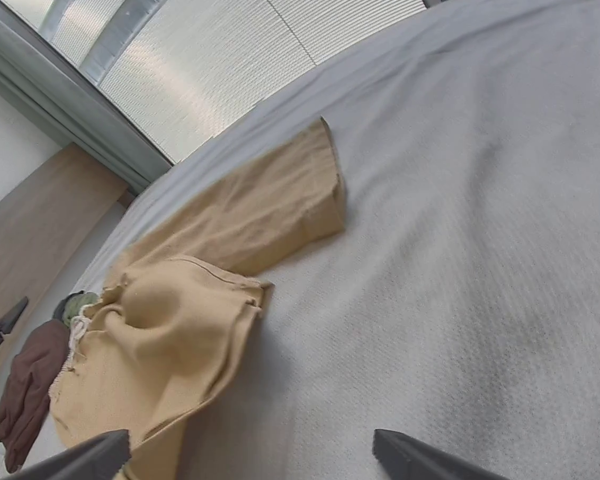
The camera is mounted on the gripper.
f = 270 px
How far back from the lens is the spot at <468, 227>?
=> 13.4 centimetres
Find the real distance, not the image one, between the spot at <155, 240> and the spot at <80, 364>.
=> 23.5 centimetres
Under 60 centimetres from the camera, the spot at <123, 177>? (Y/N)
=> N
